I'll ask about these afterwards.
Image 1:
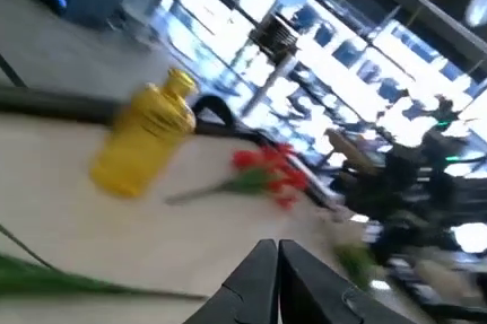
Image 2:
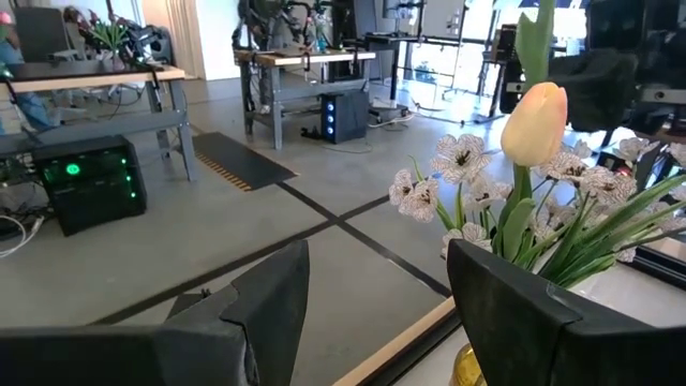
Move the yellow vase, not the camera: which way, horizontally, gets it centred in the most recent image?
left
